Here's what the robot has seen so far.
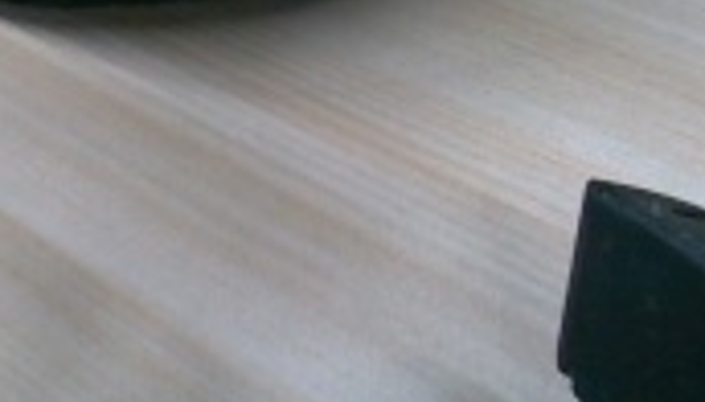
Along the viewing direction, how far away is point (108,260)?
128 mm.

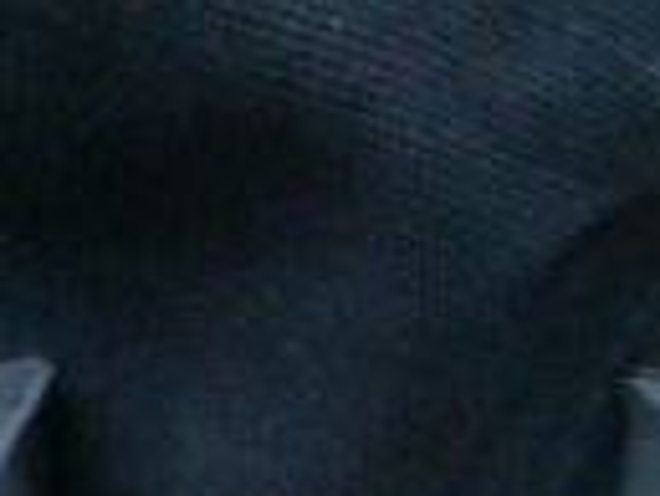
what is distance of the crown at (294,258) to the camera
108 mm.

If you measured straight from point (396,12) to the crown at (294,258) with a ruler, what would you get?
25 mm.

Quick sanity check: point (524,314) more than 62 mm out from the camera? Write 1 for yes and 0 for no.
1

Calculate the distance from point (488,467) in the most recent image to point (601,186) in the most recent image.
29 mm.

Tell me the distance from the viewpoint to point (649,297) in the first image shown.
89 mm.

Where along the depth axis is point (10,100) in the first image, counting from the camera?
142 mm.

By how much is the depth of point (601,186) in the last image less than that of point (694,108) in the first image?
47 mm.

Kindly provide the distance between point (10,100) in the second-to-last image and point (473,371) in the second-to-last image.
84 mm.

